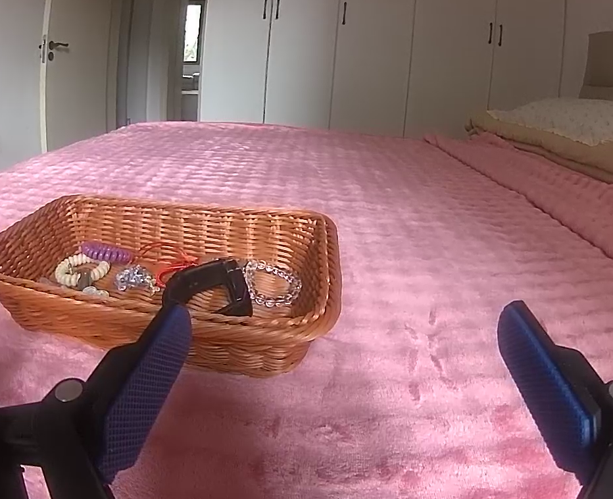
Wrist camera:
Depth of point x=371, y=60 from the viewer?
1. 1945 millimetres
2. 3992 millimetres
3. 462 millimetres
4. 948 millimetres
1.
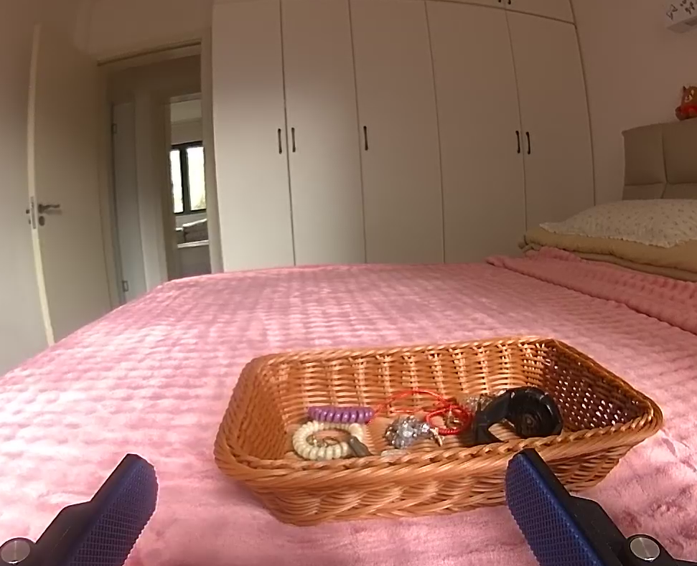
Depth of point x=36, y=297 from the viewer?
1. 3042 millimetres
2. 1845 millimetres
2.
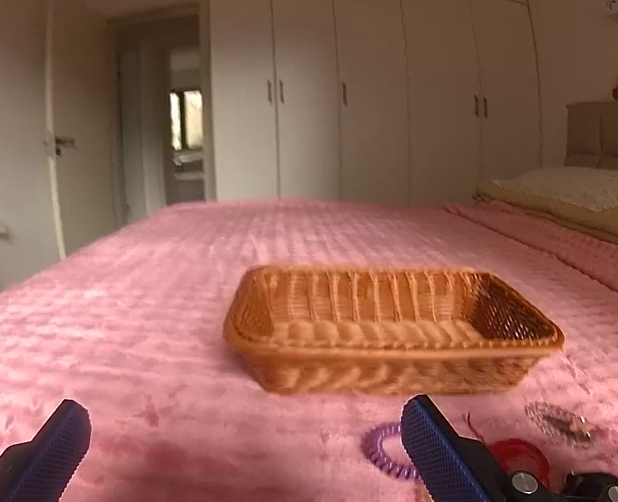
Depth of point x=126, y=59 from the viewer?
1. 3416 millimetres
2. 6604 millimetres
1.
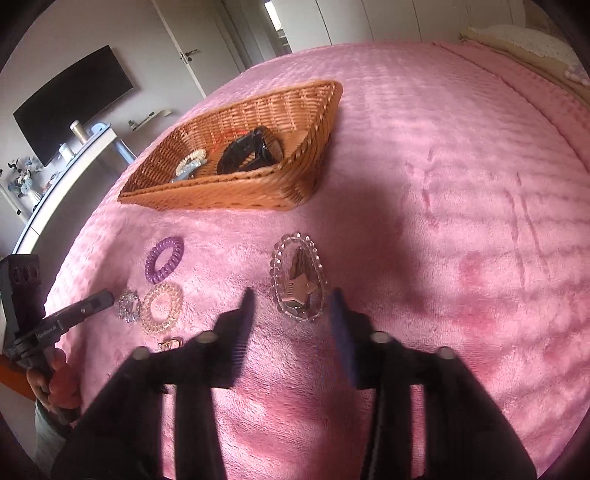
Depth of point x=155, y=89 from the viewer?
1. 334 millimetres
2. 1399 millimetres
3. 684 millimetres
2.
